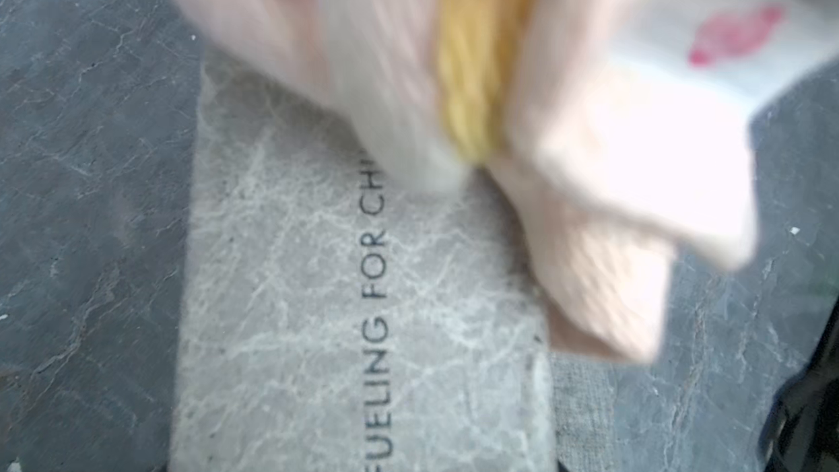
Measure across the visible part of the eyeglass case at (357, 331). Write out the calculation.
True size ≈ 6.2 cm
Edge pixels: (180, 331), (545, 331)
Size in the image = 545 − 180 = 365 px
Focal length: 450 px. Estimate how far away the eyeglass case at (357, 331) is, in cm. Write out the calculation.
Depth = focal length × true size / size in the image = 450 × 6.2 / 365 = 7.6 cm
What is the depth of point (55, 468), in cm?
16.8
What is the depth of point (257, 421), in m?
0.07
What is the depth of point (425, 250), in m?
0.08
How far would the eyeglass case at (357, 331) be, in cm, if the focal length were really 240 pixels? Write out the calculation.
Depth = focal length × true size / size in the image = 240 × 6.2 / 365 = 4.1 cm
